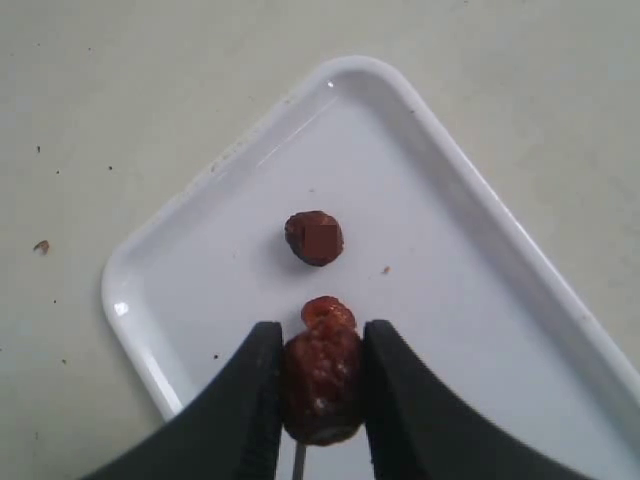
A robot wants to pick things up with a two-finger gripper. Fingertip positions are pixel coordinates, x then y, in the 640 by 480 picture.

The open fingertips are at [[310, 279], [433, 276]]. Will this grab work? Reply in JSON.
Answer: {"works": false, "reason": "slips"}

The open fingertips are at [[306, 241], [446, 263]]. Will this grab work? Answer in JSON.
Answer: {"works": false, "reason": "finger_hits_object"}

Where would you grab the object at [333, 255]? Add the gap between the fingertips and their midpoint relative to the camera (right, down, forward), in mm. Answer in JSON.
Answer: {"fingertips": [[262, 237], [377, 233]], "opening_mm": 57, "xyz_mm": [0, 7, 228]}

